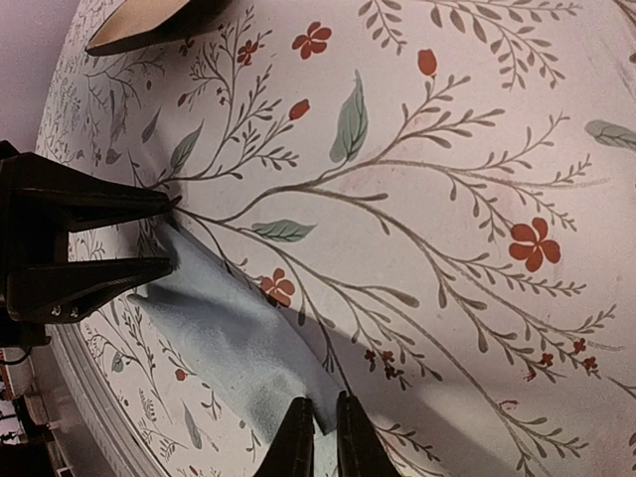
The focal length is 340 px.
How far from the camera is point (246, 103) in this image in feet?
0.438

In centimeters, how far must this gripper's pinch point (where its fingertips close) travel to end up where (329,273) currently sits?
4.4

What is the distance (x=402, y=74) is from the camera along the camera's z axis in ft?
0.317

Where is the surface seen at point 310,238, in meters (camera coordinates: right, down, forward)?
(-0.003, 0.001, 0.116)

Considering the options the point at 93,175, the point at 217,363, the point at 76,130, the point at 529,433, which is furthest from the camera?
the point at 76,130

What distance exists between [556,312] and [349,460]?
6.4 cm

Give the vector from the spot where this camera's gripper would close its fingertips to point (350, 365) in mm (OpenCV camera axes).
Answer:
(9, -9, 14)

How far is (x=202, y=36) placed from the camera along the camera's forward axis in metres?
0.155

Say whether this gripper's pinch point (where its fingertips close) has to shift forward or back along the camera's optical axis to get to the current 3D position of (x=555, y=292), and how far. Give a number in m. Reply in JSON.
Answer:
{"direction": "back", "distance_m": 0.020}

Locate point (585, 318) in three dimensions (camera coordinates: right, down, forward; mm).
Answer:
(70, 22, 69)

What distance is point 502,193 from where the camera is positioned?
0.082m

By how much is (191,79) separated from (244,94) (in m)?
0.048

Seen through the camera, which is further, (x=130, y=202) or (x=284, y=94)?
(x=130, y=202)

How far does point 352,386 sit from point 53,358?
18.94 inches

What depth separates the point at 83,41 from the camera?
30.3 cm

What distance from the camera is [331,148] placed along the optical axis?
4.38 inches

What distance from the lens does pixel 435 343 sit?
0.092m

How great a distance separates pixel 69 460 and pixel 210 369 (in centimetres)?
64.2

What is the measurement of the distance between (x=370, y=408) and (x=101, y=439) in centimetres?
33.0

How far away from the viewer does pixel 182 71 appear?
0.536 feet

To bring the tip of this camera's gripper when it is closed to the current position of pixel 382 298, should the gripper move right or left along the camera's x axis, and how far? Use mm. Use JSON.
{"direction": "right", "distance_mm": 18}

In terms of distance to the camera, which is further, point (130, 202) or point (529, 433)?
point (130, 202)

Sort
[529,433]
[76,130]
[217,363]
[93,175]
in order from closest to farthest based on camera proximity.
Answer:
[529,433] → [217,363] → [93,175] → [76,130]

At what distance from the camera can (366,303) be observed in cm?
10.5

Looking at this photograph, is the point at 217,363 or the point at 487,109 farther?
the point at 217,363

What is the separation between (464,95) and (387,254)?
0.053 metres

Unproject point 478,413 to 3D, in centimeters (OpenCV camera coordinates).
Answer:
(4.7, 5.3, 8.4)
